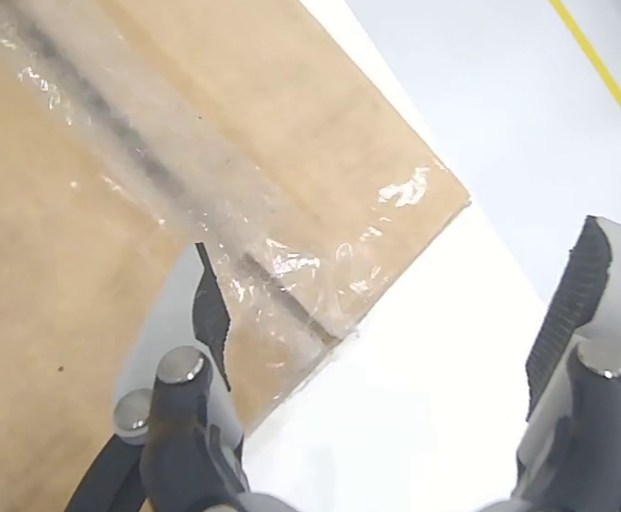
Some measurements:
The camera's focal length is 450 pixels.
Which is nearest the camera out of the surface at [42, 352] and the tape at [124, 114]?
Answer:
The surface at [42, 352].
The surface at [485, 254] is it farther from camera than the surface at [455, 34]? True or false?
Answer:
False.
Please report the distance between the lens and the surface at [445, 83]. Measure in millimeters.
Answer:
1384 millimetres.
How far is the surface at [376, 221] from where the picture was taken? Measure in millimeters.
Answer:
216 millimetres.
I want to know how far the surface at [283, 132] is from the camera. Measure in millimeters.
Answer:
217 millimetres.
